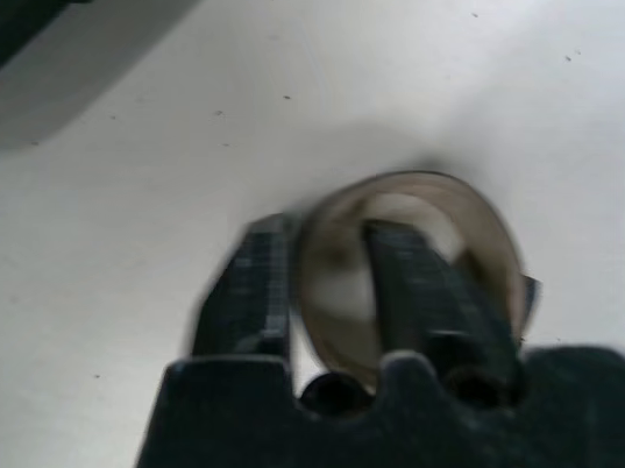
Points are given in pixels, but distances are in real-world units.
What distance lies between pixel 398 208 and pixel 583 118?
0.05 m

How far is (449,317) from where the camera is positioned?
0.07 metres

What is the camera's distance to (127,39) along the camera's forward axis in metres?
0.10

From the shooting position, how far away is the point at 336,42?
0.11 meters

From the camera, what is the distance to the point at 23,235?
99 millimetres

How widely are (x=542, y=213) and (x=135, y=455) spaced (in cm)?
11.4

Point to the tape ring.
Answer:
[467,206]

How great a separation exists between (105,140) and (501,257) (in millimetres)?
96

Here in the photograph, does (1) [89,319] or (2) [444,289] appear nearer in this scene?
(2) [444,289]

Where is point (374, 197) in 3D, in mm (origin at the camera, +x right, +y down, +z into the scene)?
(15, -9, 110)

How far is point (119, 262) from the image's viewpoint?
4.03 inches

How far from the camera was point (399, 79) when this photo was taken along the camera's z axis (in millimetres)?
109

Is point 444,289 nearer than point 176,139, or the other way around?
point 444,289

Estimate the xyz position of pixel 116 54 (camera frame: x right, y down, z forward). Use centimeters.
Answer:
(-4.3, -4.0, 9.9)

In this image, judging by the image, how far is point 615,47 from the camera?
119 millimetres

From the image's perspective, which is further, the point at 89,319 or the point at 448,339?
the point at 89,319

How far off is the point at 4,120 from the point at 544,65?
12.8 cm

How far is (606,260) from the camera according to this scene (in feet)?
0.39
